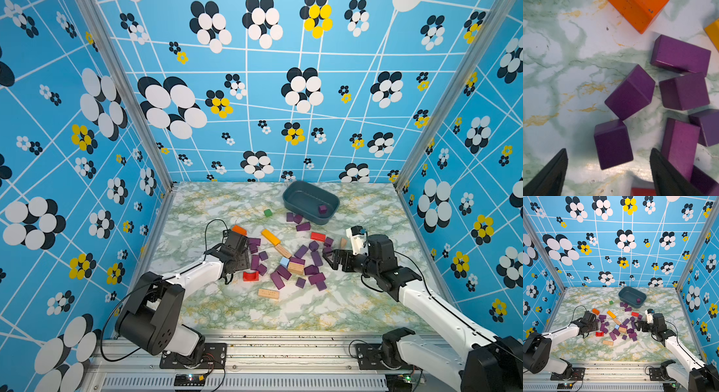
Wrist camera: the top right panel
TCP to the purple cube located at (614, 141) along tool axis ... 0.5 cm
